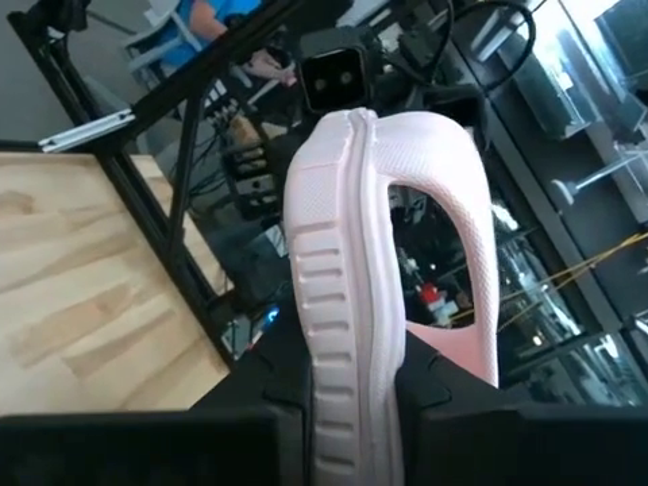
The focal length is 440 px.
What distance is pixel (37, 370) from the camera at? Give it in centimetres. Depth: 45.6 cm.
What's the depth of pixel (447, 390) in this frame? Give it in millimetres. Roughly 64 mm from the viewpoint.
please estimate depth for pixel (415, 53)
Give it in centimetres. It's roughly 33.8 cm from the lens.
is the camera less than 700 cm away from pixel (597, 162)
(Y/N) Y
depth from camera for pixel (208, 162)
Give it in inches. About 76.5 in from the camera.
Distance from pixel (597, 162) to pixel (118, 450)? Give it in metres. I get 5.131 m.
